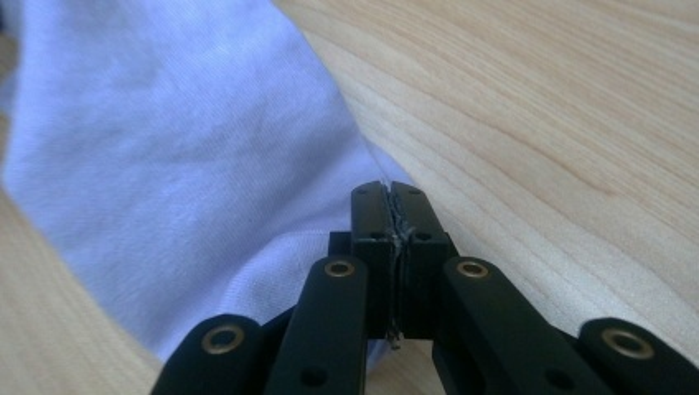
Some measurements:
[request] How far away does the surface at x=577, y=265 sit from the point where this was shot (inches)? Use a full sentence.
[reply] The estimated depth of the surface at x=577, y=265 from the camera is 4.4 inches.
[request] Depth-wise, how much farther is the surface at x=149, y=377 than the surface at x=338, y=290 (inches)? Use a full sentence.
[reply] The depth gap between the surface at x=338, y=290 and the farther surface at x=149, y=377 is 1.7 inches.
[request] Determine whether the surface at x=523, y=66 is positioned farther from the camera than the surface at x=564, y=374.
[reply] Yes.
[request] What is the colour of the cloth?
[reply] The cloth is a light bluish-lavender colour.
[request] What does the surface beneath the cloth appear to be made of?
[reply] Wood or wood-effect laminate
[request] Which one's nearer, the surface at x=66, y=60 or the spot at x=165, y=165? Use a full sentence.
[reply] Out of the surface at x=66, y=60 and the spot at x=165, y=165, closest to the camera is the spot at x=165, y=165.
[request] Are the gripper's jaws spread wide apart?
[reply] No, the gripper's jaws are closed together.
